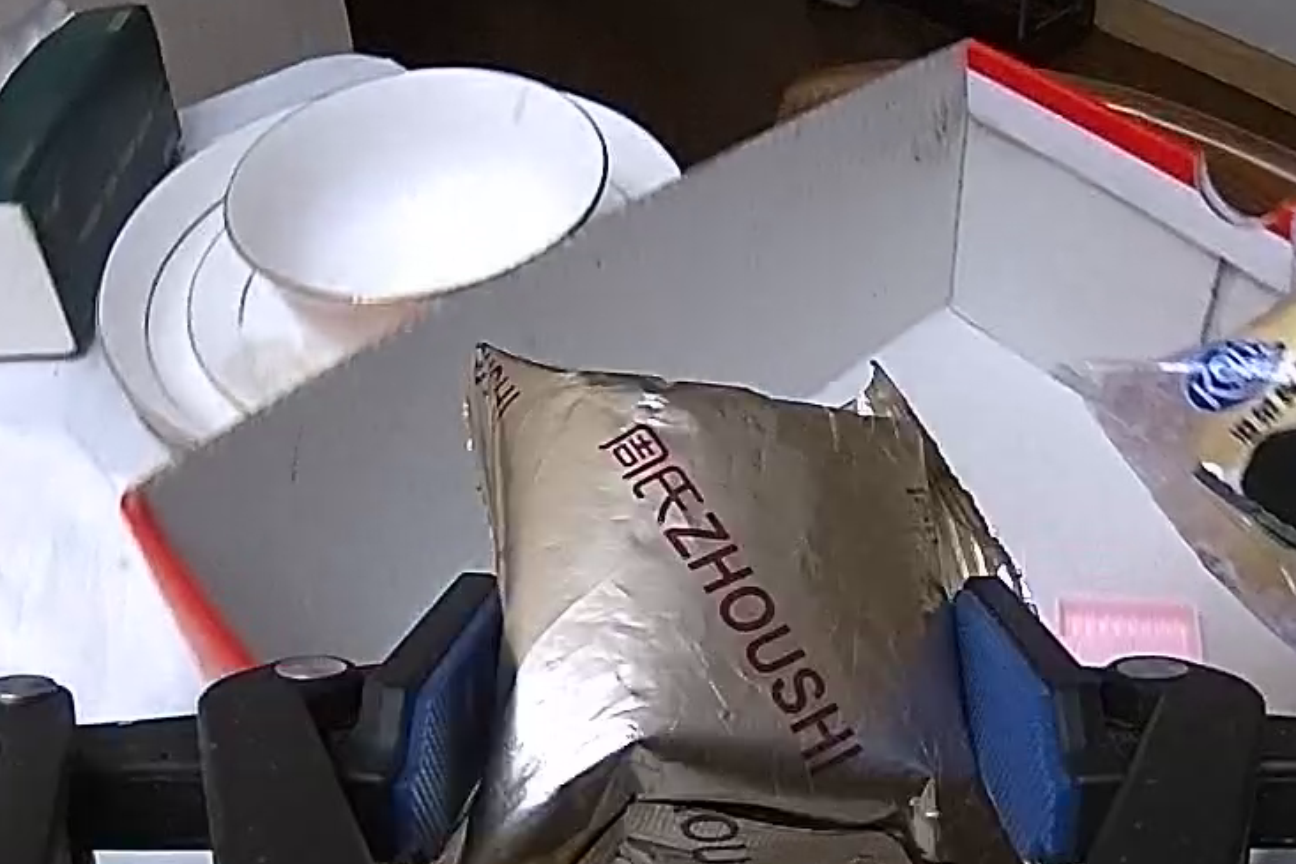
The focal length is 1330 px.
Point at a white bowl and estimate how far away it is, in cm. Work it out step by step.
Location: (425, 182)
Edges: (230, 236), (600, 135)
Size in pixels = sqrt((600 - 230)^2 + (236 - 135)^2) = 384 px
Real size: about 11.8 cm
Distance = focal length * real size / size in pixels = 1330 * 11.8 / 384 = 40.9 cm
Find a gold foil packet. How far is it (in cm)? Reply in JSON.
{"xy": [729, 709], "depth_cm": 12.5}
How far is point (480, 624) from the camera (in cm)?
13.0
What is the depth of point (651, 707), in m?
0.124
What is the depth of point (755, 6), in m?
2.270
